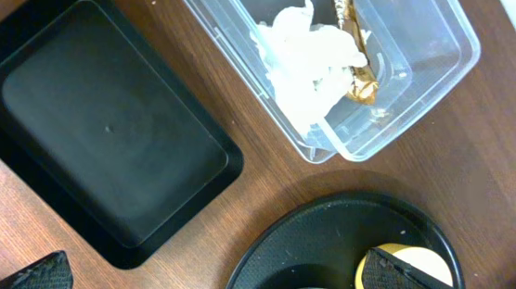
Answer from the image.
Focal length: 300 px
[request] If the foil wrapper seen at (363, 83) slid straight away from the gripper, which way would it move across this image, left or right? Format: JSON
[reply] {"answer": "right"}
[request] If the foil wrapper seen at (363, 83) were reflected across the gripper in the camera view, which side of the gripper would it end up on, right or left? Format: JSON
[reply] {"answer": "left"}
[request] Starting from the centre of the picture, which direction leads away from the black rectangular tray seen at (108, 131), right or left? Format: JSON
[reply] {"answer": "right"}
